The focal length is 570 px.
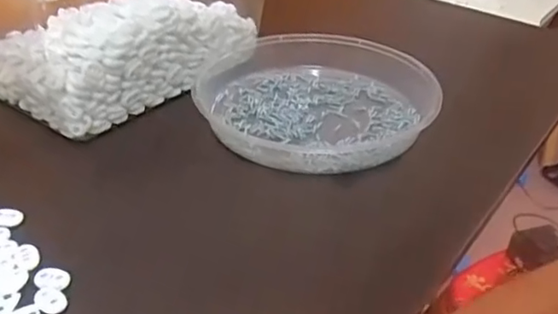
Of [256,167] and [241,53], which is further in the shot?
[241,53]

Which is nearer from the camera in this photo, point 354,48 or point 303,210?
point 303,210

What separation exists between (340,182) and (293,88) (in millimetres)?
163

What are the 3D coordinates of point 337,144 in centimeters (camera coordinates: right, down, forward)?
(5.4, -1.1, 52.3)

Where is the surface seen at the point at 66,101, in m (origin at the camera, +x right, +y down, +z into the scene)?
(-0.184, -0.048, 0.497)

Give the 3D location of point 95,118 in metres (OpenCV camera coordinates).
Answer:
(-0.167, -0.035, 0.521)

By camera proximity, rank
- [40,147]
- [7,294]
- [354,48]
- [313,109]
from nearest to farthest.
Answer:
[7,294] < [40,147] < [313,109] < [354,48]

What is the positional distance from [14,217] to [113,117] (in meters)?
0.142

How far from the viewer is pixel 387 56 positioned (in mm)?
623

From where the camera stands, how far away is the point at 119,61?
509 millimetres

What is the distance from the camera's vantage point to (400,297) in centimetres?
45.9

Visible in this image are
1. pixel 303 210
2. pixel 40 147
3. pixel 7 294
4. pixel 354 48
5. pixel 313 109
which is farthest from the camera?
pixel 354 48

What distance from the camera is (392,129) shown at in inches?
21.18

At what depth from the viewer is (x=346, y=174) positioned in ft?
1.597

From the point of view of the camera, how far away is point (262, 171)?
48.7cm

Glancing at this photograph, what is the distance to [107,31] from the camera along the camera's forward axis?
52.3 centimetres

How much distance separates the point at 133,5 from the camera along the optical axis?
556 millimetres

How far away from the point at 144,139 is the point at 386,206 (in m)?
0.224

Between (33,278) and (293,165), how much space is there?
0.715 ft

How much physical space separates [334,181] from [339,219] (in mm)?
33

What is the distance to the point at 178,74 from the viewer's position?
0.587 metres

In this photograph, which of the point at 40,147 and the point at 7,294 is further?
the point at 40,147

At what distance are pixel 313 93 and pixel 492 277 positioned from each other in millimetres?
438
